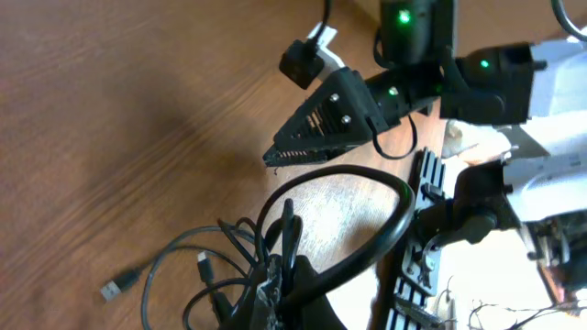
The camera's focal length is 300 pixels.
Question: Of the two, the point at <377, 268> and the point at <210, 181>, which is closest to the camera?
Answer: The point at <210, 181>.

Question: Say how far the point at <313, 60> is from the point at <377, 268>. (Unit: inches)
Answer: 11.8 inches.

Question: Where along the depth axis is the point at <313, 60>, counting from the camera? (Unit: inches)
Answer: 12.1 inches.

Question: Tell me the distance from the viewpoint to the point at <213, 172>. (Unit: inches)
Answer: 14.6 inches.

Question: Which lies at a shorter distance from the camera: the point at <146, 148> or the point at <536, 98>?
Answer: The point at <536, 98>.

